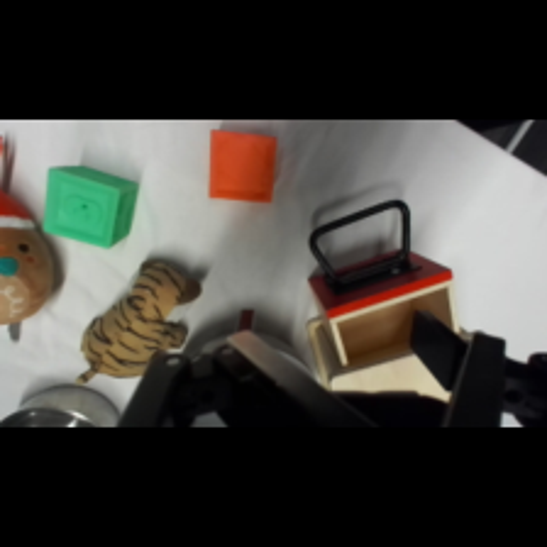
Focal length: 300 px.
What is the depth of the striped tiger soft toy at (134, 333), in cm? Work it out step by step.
Physical size ≈ 13.2 cm
Opposite edges: (97, 375), (189, 274)
Apparent size = √((189 - 97)² + (375 - 274)²) = 137 px
Distance = focal length · physical size / apparent size = 300 · 13.2 / 137 = 28.9 cm
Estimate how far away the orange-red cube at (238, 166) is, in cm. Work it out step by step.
Physical size ≈ 5.4 cm
Opposite edges: (211, 164), (274, 169)
Apparent size = √((274 - 211)² + (169 - 164)²) = 63 px
Distance = focal length · physical size / apparent size = 300 · 5.4 / 63 = 25.7 cm
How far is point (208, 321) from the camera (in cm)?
35.6
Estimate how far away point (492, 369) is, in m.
0.09
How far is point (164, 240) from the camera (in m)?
0.32
